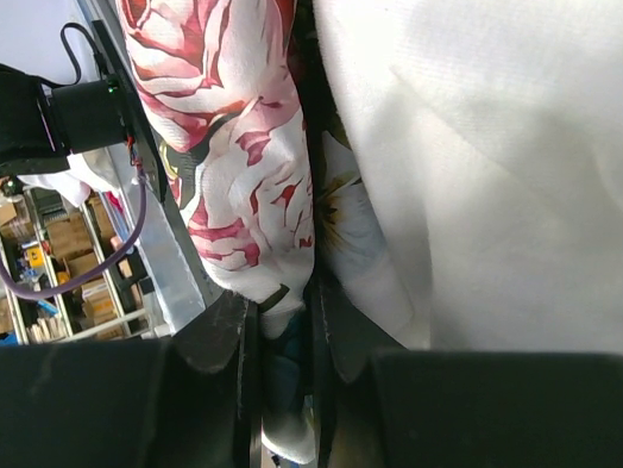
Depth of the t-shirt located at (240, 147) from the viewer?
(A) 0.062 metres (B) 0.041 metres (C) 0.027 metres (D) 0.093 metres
(D)
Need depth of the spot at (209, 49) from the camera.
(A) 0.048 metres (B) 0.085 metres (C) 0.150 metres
(B)
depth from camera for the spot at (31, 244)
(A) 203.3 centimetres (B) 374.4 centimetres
(B)
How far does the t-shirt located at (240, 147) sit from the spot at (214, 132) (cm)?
0.6 centimetres
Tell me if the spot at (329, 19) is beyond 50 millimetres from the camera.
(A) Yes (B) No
(A)
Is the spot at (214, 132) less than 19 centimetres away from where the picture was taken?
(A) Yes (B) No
(A)
